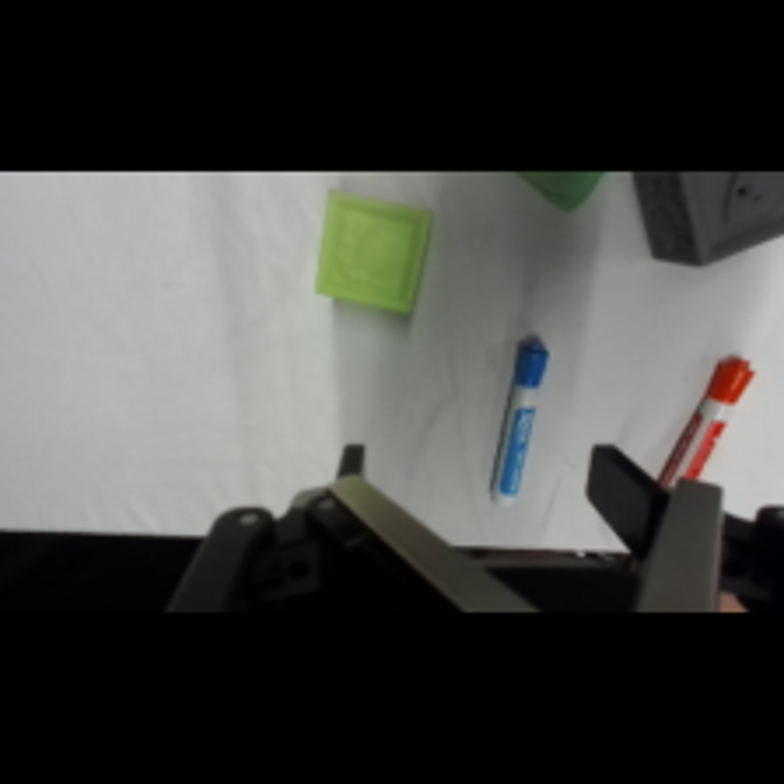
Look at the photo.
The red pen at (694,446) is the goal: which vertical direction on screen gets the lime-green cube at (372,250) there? Down.
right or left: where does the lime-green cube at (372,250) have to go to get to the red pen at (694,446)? Right.
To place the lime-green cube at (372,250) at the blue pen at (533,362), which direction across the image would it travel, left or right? Right.
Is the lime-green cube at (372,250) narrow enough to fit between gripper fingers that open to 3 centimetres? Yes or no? No.
